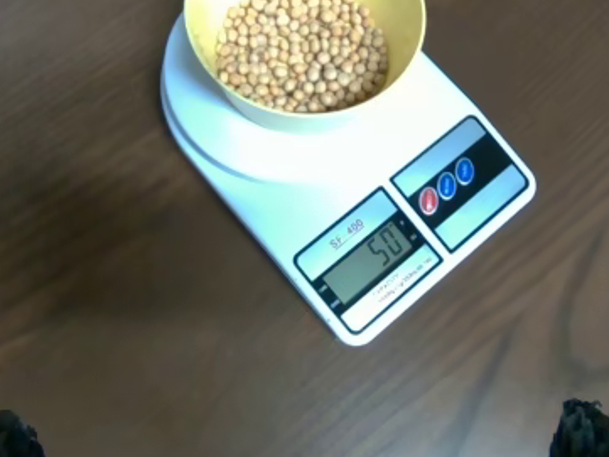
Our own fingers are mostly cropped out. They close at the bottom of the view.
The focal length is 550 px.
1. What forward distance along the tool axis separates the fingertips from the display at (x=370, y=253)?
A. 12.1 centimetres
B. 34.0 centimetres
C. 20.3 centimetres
C. 20.3 centimetres
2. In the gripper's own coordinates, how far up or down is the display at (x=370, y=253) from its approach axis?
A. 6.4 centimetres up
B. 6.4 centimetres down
B. 6.4 centimetres down
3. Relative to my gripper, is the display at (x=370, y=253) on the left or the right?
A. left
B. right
B. right
